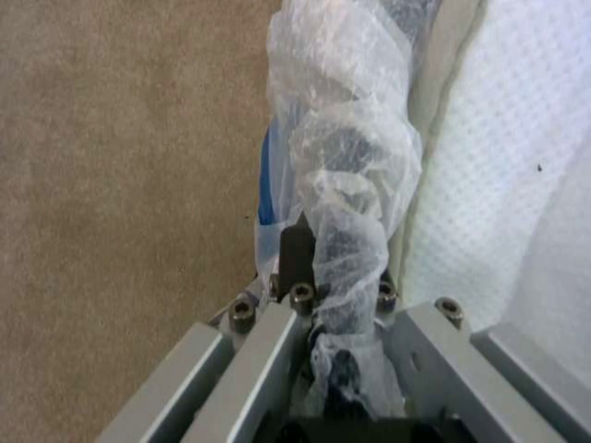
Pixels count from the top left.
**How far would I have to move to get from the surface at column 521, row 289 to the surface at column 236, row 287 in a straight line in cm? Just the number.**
35.1

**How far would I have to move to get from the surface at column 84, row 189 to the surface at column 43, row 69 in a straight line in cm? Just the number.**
16.3

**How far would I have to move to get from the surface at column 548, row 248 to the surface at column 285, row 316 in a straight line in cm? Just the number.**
14.0

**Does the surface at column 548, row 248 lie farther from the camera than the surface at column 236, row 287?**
nope

